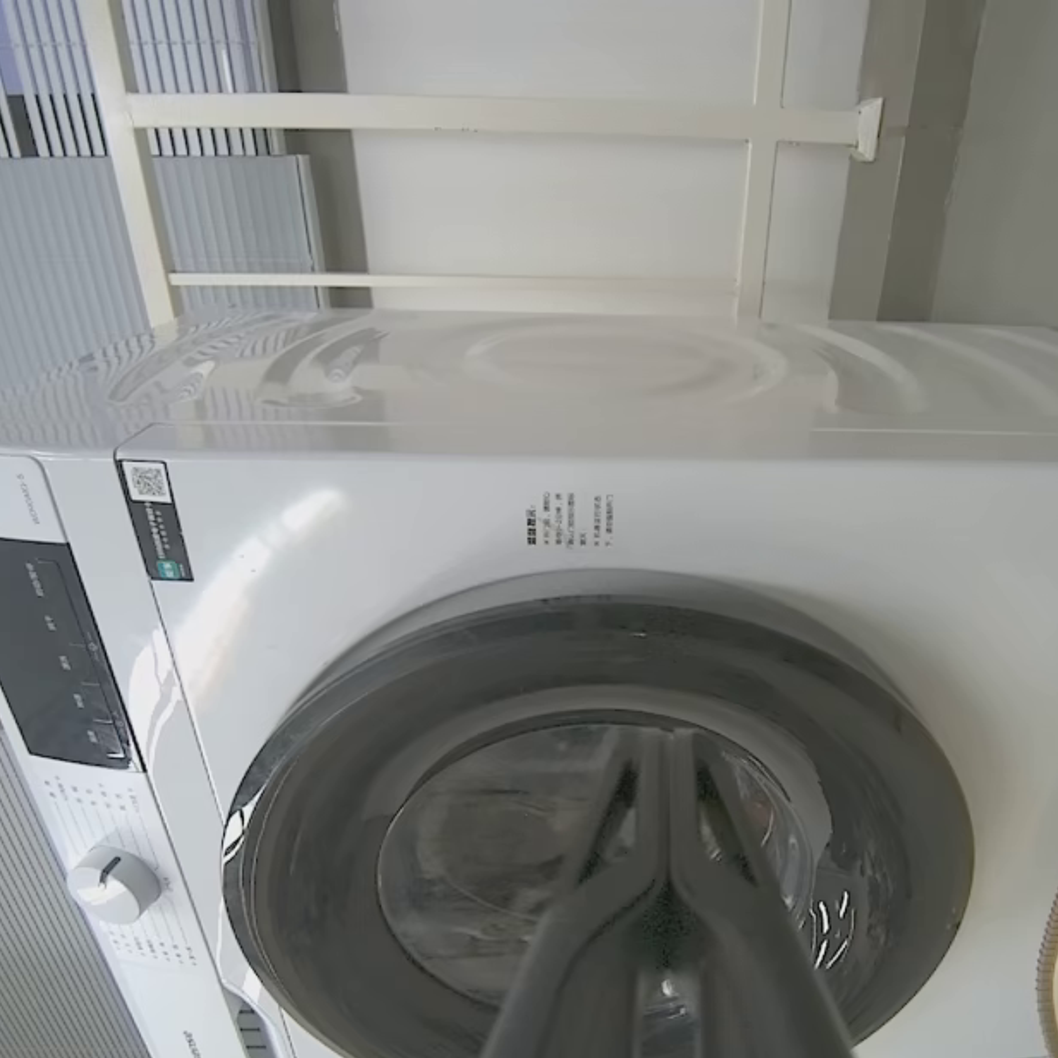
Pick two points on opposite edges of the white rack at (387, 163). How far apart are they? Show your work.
Physical span ≈ 77.6 cm
Edge pixels: (112, 163), (775, 163)
Apparent span = 775 - 112 = 663 px
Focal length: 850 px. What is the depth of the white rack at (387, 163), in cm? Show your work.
Distance from the camera = focal length · physical span / apparent span = 850 · 77.6 / 663 = 99.5 cm
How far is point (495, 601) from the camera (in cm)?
42.1
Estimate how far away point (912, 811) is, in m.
0.47
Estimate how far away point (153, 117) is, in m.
0.93
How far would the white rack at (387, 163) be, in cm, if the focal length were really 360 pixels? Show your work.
Distance from the camera = focal length · physical span / apparent span = 360 · 77.6 / 663 = 42.1 cm
